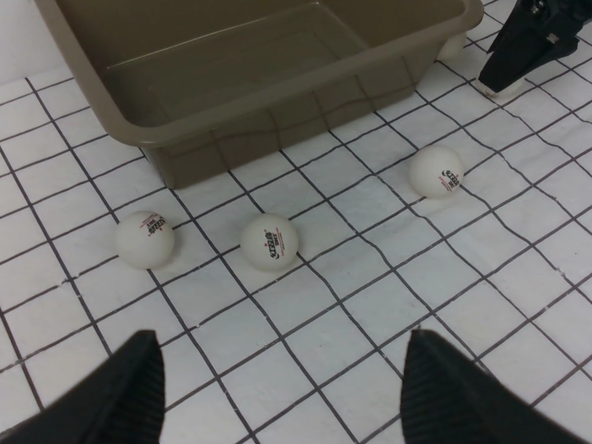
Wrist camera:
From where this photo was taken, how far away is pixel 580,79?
Pixel 580,79 sits about 54.8 cm away.
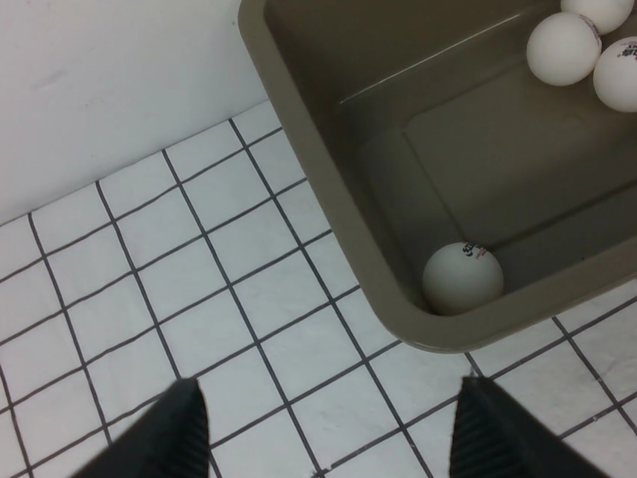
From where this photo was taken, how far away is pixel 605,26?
Pixel 605,26 sits about 40.3 cm away.
